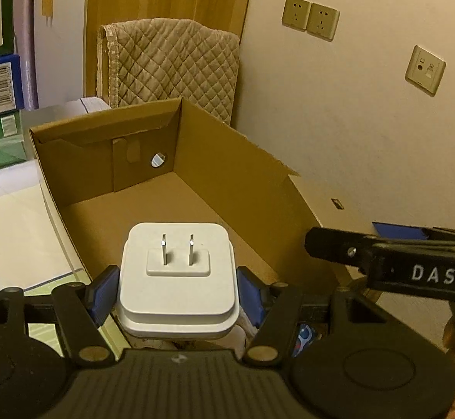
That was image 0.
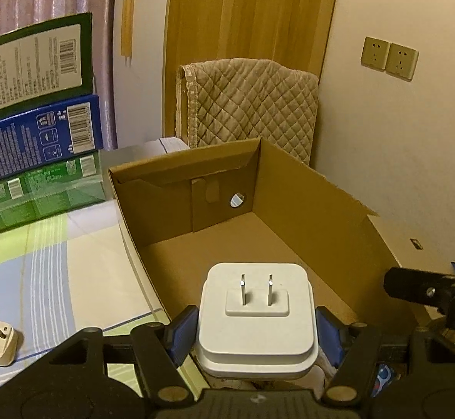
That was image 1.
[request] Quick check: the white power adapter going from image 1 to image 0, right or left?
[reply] Left
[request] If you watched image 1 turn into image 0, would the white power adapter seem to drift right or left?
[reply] Left
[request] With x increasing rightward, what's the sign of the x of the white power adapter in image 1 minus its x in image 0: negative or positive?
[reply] Positive
